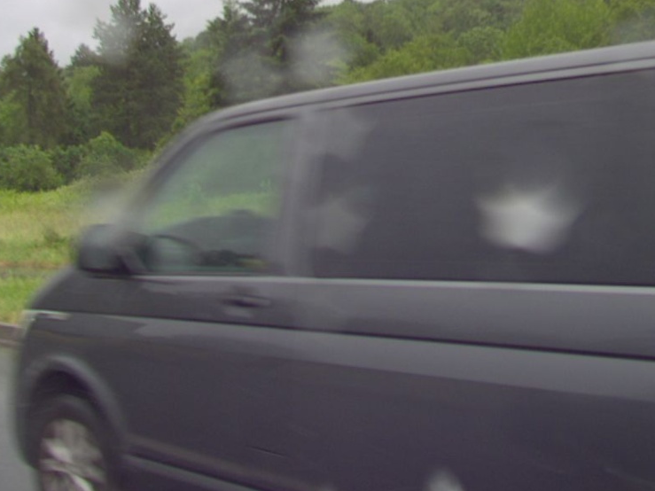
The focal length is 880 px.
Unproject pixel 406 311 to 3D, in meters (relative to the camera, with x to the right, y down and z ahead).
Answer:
(0.75, 0.61, 8.51)

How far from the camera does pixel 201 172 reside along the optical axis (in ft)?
212

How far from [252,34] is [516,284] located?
51619 millimetres

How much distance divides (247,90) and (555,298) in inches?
2054

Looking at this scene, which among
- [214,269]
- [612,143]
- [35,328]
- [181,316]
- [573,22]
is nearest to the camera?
[181,316]

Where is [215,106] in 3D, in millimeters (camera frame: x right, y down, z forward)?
(-7686, -9319, 60549)

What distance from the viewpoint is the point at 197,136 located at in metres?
71.1

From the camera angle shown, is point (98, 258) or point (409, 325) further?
point (98, 258)

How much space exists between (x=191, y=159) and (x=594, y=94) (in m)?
30.3

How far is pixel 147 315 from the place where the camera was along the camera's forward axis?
9.46 meters

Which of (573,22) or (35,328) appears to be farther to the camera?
(573,22)

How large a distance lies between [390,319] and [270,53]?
188 feet

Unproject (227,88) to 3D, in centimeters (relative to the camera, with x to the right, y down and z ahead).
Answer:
(-737, -1125, 6436)

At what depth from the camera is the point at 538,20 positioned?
66936 mm

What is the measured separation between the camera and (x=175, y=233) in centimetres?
1797

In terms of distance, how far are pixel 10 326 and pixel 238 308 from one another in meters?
2.81

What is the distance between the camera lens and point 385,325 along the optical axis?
8.05m

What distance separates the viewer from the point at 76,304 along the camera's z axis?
376 inches

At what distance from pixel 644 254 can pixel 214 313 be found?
6.12m

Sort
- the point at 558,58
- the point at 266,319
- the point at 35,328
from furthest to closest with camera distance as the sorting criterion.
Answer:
the point at 558,58 → the point at 35,328 → the point at 266,319

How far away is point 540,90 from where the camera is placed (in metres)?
57.9

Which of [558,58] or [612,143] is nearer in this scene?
[612,143]

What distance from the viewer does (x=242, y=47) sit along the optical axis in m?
62.0
